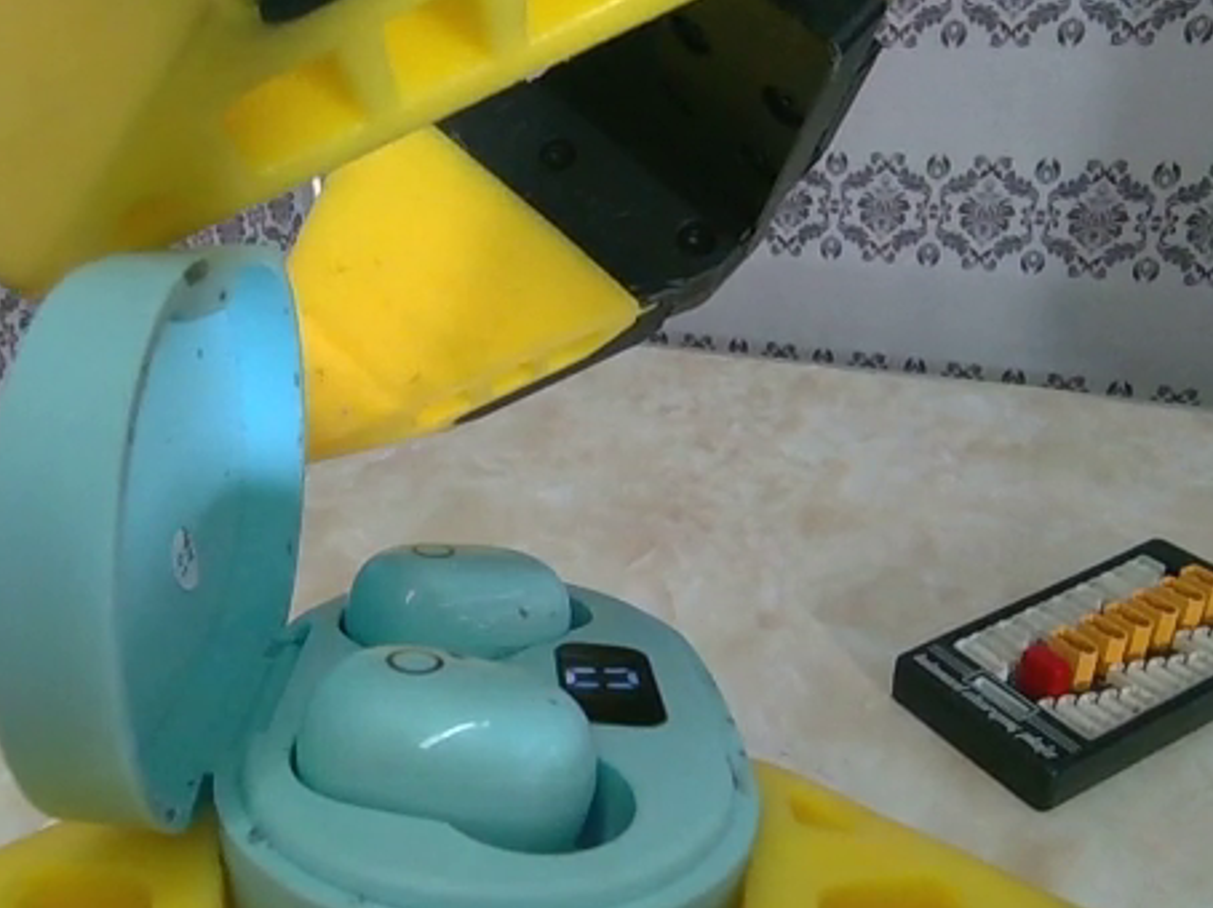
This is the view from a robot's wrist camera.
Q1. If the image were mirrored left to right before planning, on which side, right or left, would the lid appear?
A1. Right

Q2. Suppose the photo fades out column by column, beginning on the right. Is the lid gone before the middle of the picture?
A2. No

